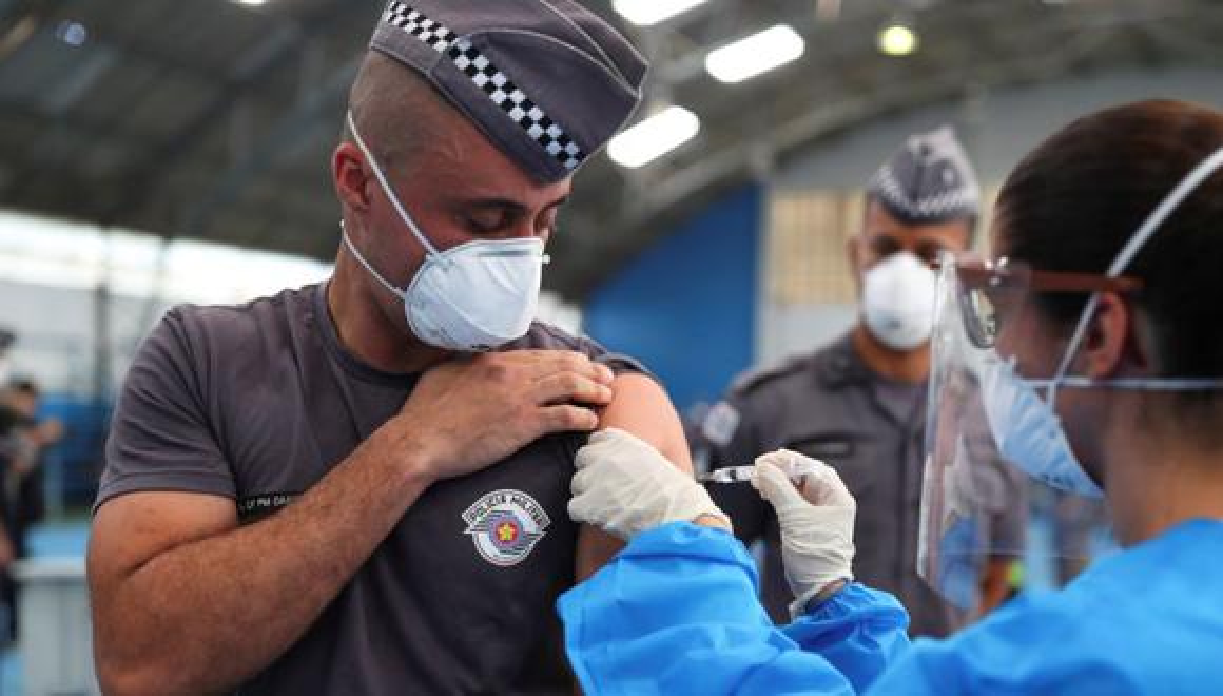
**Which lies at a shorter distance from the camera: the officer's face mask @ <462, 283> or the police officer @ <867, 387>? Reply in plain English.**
The officer's face mask, by the look of it.

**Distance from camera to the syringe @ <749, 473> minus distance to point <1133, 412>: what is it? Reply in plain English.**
About 0.34m.

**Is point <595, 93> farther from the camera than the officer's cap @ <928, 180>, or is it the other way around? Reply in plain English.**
The officer's cap @ <928, 180>.

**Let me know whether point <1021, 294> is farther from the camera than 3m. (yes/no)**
No.

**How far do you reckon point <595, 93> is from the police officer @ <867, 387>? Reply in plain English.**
About 0.98m apart.

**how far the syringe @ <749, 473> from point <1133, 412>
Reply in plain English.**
That's roughly 0.42m.

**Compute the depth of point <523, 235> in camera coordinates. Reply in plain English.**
It's roughly 1.52m from the lens.

